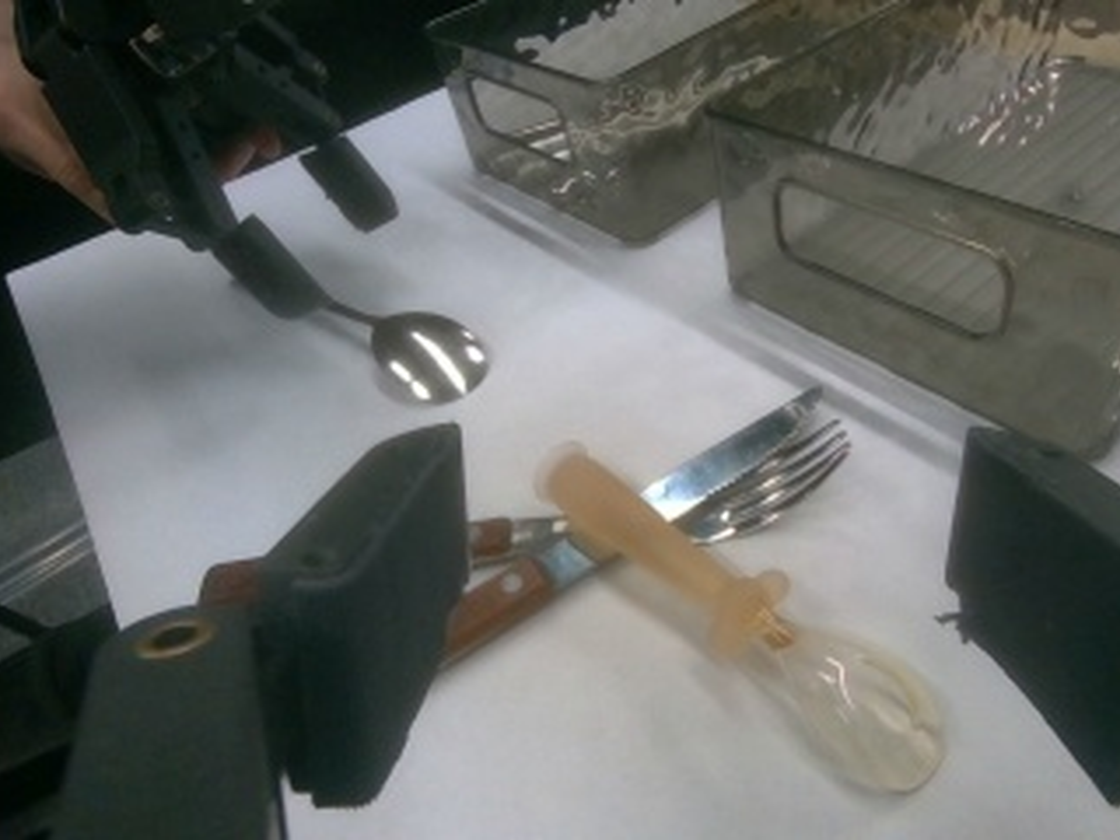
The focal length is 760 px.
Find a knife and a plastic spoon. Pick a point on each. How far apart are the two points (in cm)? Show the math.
Knife: at (519, 589), depth ≈ 21.2 cm
Plastic spoon: at (866, 708), depth ≈ 18.2 cm
Gap in the image plane ≈ 9.1 cm
Depth gap = 21.2 - 18.2 = 3.0 cm
Distance = √(gap in the image plane² + depth gap²) = √(9.1² + 3.0²) = 9.6 cm
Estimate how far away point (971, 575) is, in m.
0.096
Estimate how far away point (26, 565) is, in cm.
115.9
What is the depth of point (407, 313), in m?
0.331
